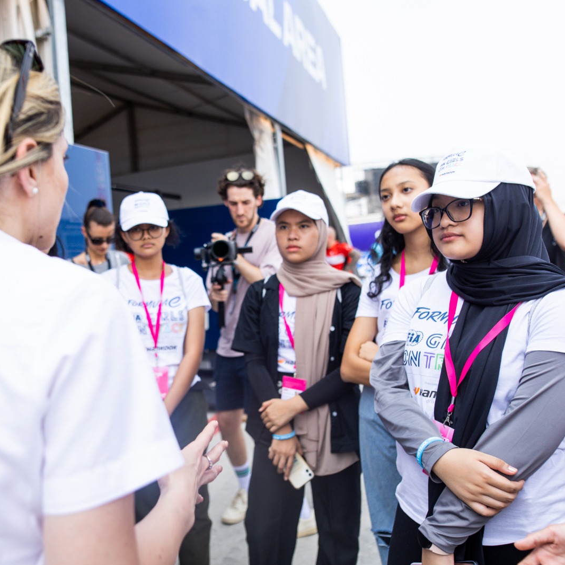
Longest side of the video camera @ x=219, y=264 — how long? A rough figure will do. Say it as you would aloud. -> thirty-four centimetres
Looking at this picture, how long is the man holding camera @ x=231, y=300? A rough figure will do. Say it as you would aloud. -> one hundred fifty centimetres
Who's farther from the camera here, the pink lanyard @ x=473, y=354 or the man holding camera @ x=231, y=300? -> the man holding camera
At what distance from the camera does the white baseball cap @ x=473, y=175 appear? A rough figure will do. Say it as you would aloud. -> one hundred twenty-five centimetres
